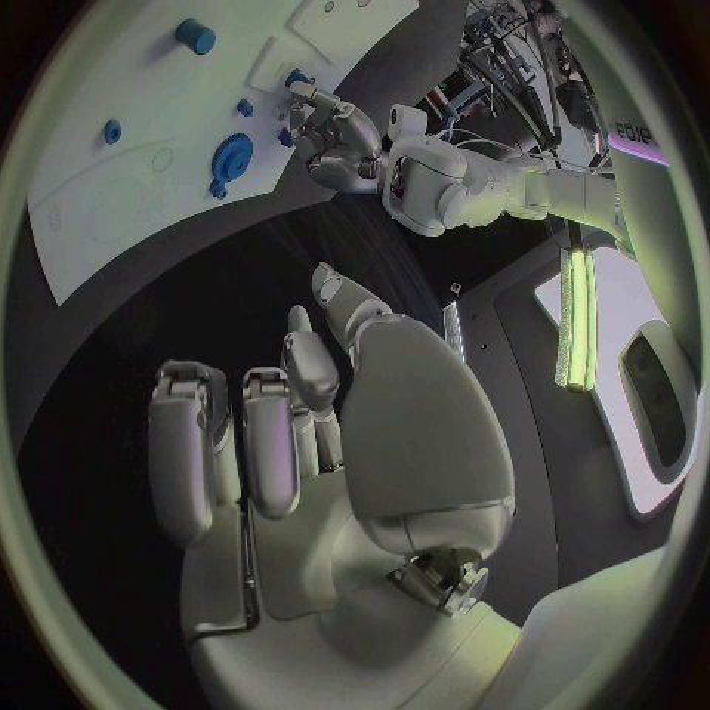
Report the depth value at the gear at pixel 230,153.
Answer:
about 6.9 inches
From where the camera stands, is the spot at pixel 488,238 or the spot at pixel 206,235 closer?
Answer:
the spot at pixel 206,235
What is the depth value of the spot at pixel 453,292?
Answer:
about 107.2 inches
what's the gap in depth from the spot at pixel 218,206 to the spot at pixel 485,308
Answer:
about 76.0 inches
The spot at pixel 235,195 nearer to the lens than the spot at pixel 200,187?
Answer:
nope
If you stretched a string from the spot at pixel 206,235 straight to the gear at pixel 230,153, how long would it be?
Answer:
about 6.1 inches
